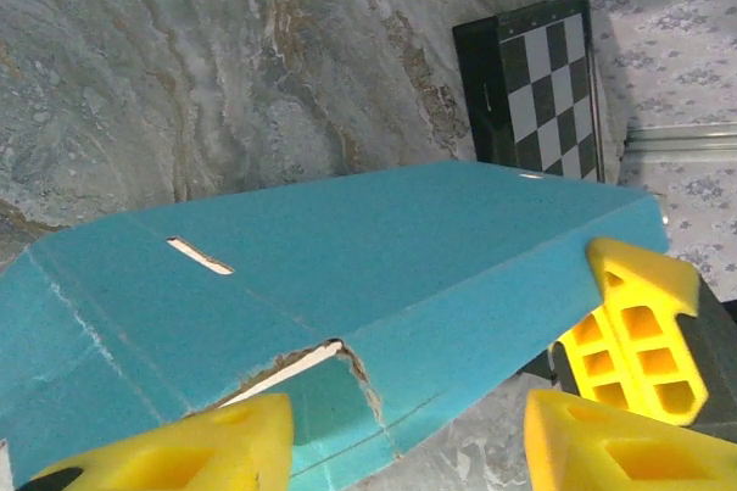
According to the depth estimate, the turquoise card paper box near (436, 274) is 0.13m from the camera.
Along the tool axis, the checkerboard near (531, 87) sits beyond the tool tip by 0.35m.
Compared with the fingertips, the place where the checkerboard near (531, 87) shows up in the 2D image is higher.
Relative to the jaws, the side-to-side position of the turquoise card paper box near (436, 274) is 0.01m right.
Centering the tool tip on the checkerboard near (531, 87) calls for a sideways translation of 0.11m right.
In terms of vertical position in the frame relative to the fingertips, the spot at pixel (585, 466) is further down.
